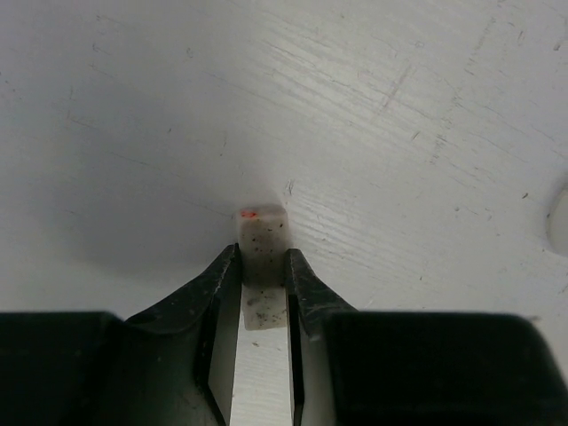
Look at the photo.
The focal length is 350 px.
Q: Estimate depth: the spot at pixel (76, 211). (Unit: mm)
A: 135 mm or so.
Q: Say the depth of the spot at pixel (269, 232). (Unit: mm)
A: It's 143 mm away.
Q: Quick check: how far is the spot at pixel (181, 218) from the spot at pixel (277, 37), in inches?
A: Around 3.0 in, point to point.
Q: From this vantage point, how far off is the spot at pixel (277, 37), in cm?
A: 12.1 cm.
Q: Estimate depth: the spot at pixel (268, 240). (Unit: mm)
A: The camera is 144 mm from the spot at pixel (268, 240).
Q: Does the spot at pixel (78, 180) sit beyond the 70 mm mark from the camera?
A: Yes.
